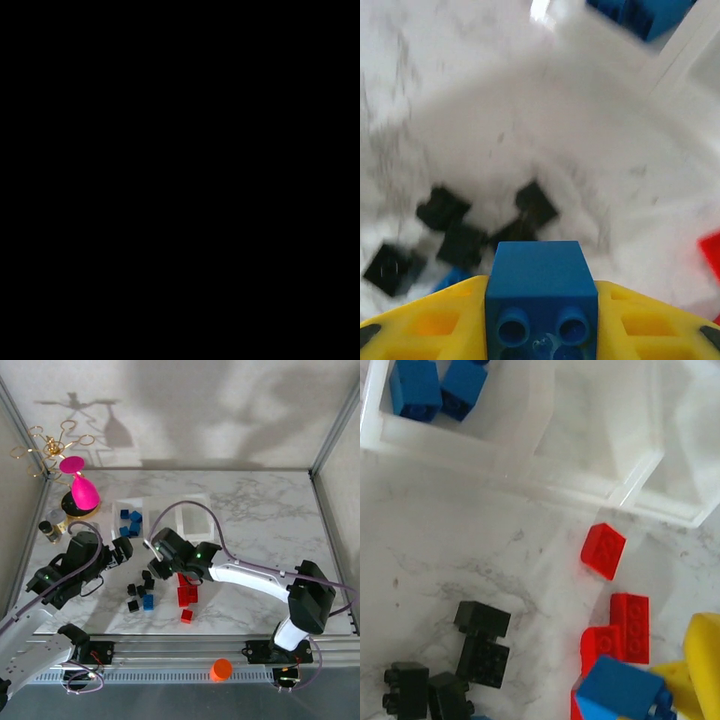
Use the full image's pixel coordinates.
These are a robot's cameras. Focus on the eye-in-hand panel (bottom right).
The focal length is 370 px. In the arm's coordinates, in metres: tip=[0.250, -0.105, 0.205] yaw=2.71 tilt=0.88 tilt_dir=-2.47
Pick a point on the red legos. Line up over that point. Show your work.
Red legos: at (628, 624)
Where the gripper would land: (372, 613)
Offset right in the image ≈ 0.231 m
Offset up in the image ≈ -0.010 m
Image right, in the arm's axes = (cos(yaw), sin(yaw)) = (cos(2.71), sin(2.71)) = (-0.908, 0.418)
Image up, in the arm's axes = (-sin(yaw), cos(yaw)) = (-0.418, -0.908)
Move = offset right × image right + offset up × image up = 0.231 × (-0.908, 0.418) + (-0.010) × (-0.418, -0.908) = (-0.206, 0.106) m
Target = tip + move = (0.250, -0.105) + (-0.206, 0.106) = (0.044, 0.001) m
Length of the move = √((-0.206)² + 0.106²) = 0.232 m
Lined up already (within 0.02 m)? 0.232 ≥ 0.02, so no
